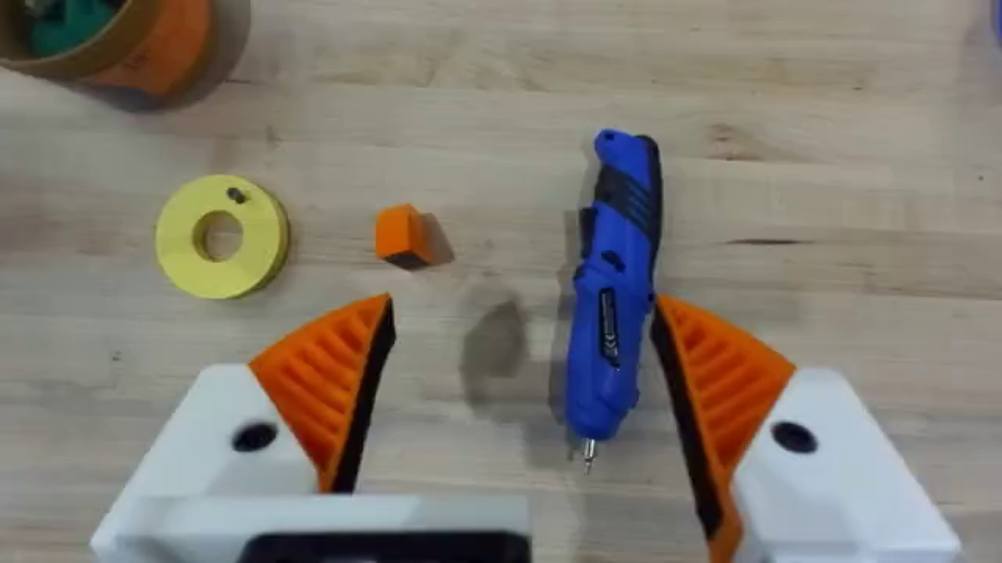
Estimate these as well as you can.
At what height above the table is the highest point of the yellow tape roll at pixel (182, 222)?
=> 1.8 centimetres
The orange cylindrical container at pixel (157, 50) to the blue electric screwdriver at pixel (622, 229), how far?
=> 32.9 centimetres
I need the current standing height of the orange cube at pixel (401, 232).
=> 9.0 centimetres
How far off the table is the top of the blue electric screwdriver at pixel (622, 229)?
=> 4.8 centimetres
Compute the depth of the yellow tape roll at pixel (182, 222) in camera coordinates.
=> 41.1 centimetres
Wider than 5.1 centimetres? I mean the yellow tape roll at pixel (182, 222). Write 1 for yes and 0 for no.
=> 1
